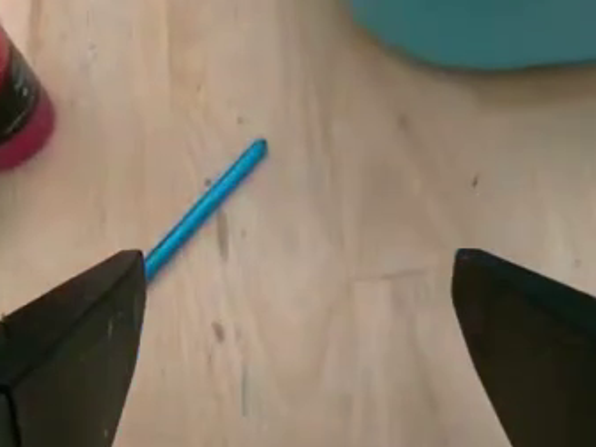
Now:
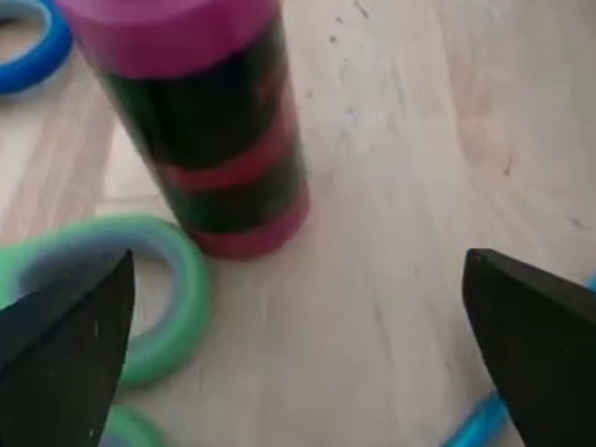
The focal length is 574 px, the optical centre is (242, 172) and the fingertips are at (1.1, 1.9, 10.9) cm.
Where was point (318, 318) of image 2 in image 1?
[57, 206]
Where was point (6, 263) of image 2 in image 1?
out of view
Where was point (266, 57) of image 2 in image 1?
out of view
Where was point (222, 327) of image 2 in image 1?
out of view
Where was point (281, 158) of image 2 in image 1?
out of view
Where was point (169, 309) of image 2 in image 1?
out of view
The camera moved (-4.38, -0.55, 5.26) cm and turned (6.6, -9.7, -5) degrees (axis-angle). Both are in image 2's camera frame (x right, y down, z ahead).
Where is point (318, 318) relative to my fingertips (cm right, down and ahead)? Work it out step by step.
Same point in image 1: (57, 206)
Lens distortion: small
With the camera's turn undone = (57, 206) rotated by (-6.6, 9.7, 5) degrees = (153, 259)
Parallax in x = 153 - 318 = -165 px
Pixels from centre = 153 - 242 = -89 px
Depth = (focal length · move right - pixels from centre · move ahead) / parallax = (574 · (-4.38) - (-89) · 5.26) / (-165) = (-2514.12 - (-468.14)) / (-165) = -2045.98 / (-165) = 12.4 cm
Right of the camera = (x - centre x) · depth / focal length = (318 - 242) · 12.4 / 574 = 1.6 cm
Down from the camera = (y - centre y) · depth / focal length = (318 - 172) · 12.4 / 574 = 3.2 cm
Offset = (right, down, depth) - fingertips = (1.6, 3.2, 12.4) - (1.1, 1.9, 10.9) = (0.5, 1.3, 1.5) cm
Would the fingertips close on that exact spot? maybe
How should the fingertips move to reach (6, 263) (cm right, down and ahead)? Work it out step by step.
Same point in image 1: out of view, so can't triangulate
Depth by eye ≈ 13.9 cm
Right of the camera = (x - centre x) · depth / focal length = (6 - 242) · 13.9 / 574 = -5.7 cm
Down from the camera = (y - centre y) · depth / focal length = (263 - 172) · 13.9 / 574 = 2.2 cm
Offset = (right, down, depth) - fingertips = (-5.7, 2.2, 13.9) - (1.1, 1.9, 10.9) = (-6.8, 0.3, 3.0) cm
Would the fingertips close on that exact spot? no
